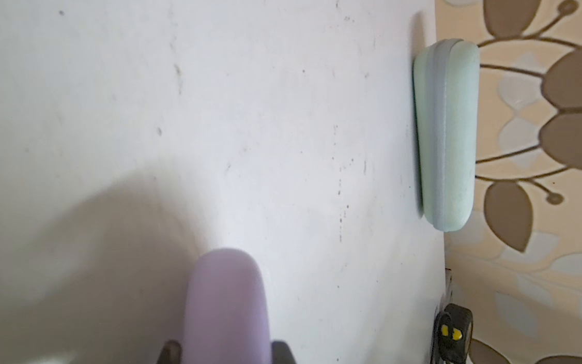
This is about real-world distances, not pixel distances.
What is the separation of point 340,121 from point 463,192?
0.228 meters

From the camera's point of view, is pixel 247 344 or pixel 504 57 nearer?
pixel 247 344

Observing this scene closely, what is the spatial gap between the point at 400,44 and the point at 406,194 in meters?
0.129

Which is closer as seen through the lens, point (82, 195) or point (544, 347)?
point (82, 195)

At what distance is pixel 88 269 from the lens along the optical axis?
0.077m

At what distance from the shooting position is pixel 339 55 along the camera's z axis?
0.201m

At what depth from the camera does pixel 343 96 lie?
0.209 metres

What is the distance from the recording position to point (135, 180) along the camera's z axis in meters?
0.086

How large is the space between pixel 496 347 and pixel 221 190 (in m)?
0.732

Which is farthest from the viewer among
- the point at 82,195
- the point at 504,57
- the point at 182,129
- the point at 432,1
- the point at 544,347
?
the point at 544,347

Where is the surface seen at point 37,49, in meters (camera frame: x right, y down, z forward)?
(-0.052, -0.026, 0.062)

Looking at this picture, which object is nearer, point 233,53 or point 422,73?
point 233,53

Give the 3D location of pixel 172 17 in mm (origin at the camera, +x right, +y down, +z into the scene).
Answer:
(-34, -44, 93)

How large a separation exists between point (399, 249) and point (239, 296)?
0.924 ft

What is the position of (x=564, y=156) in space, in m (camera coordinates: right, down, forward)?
(0.349, -0.034, 0.527)

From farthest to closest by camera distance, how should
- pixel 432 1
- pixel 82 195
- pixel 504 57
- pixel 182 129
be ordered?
pixel 504 57 > pixel 432 1 > pixel 182 129 > pixel 82 195

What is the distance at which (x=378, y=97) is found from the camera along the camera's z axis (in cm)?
26.6

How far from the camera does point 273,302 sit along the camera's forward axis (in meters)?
0.151

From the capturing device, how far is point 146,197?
0.090 meters

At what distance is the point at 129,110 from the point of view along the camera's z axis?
0.083 meters

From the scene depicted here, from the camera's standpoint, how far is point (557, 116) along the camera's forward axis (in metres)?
0.511

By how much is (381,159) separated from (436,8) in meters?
0.332

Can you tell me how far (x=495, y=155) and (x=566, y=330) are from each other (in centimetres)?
28.5
